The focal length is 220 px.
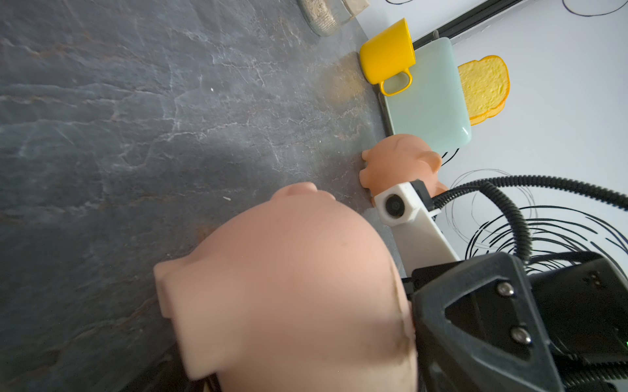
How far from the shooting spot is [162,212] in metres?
0.11

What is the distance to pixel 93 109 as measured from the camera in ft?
0.32

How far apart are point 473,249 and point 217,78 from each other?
72.1cm

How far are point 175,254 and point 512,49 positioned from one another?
0.85 meters

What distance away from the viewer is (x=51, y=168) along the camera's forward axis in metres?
0.09

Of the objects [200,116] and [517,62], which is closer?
[200,116]

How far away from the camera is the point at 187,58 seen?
141 millimetres

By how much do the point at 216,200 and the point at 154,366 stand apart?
0.287 ft

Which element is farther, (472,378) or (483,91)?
(483,91)

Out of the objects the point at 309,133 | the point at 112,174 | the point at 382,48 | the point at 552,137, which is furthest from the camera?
the point at 552,137

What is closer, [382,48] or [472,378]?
[472,378]

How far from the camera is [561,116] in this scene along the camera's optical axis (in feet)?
1.72

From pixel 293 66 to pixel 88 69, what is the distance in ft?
0.62

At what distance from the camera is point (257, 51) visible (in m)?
0.20

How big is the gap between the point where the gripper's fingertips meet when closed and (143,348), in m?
0.08

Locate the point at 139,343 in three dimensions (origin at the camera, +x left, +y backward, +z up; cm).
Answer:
(7.6, -9.6, -6.0)

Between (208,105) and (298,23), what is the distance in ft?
0.66

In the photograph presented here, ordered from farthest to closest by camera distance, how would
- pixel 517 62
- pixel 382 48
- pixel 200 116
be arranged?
pixel 517 62 → pixel 382 48 → pixel 200 116

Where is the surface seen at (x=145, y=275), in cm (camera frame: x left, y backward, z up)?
(7.8, -10.3, -3.4)

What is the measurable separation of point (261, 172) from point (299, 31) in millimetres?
202

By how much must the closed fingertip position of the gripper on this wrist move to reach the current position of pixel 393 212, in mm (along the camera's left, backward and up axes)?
(-75, -106, 38)

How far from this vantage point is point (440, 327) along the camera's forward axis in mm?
78

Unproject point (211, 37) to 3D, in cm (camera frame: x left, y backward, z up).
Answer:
(7.3, -16.0, 11.0)

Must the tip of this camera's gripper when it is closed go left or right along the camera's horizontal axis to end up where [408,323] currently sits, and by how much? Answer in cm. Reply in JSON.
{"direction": "right", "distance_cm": 3.4}

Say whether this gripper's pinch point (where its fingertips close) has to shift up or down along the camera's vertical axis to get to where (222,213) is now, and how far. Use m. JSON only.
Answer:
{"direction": "up", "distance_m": 0.041}

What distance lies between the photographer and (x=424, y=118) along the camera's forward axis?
1.589 feet

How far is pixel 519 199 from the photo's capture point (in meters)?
0.56
